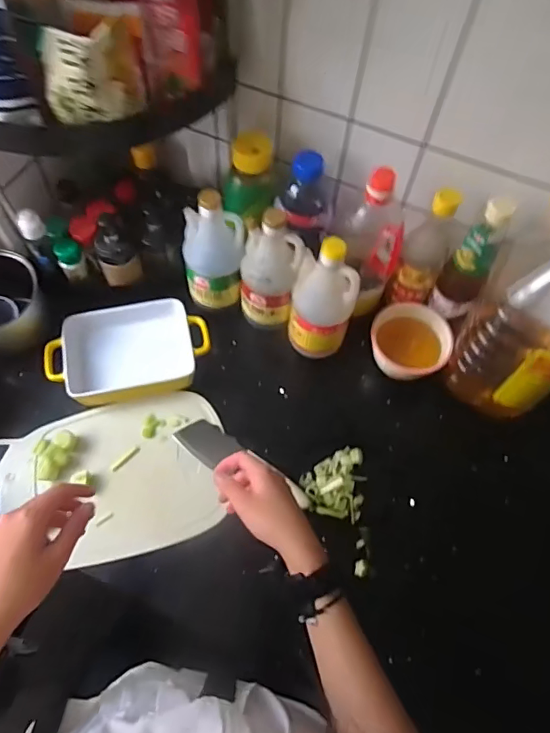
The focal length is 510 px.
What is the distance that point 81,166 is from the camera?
2.446 ft

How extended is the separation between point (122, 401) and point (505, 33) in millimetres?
655

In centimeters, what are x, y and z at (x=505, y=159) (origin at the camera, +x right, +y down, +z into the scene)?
(28.5, -25.6, 63.4)

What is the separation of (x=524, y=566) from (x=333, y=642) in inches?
14.48

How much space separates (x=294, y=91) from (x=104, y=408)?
515 mm

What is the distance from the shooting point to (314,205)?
0.730 meters

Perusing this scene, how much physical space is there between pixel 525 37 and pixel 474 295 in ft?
1.053

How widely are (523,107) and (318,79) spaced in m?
0.247

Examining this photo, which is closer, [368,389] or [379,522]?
[379,522]

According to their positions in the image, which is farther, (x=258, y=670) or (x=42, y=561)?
(x=258, y=670)

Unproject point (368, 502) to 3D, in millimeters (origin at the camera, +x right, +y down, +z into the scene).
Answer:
(128, 187, 706)

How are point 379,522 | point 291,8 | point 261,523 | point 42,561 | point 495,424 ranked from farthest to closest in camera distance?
1. point 495,424
2. point 379,522
3. point 291,8
4. point 261,523
5. point 42,561

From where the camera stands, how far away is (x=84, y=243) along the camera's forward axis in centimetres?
78.9

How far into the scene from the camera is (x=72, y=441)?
0.716 m

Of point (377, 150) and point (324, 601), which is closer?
point (324, 601)

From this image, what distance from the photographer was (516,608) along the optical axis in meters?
0.661

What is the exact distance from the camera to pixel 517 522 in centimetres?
71.2

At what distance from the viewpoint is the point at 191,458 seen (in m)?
0.729

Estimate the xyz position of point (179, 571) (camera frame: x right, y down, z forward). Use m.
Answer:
(-0.126, 0.272, 0.680)

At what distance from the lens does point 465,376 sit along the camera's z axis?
763mm

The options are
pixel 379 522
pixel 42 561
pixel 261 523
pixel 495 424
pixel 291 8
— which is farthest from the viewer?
pixel 495 424

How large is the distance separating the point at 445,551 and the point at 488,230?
42.4 cm

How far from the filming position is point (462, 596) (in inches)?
25.93
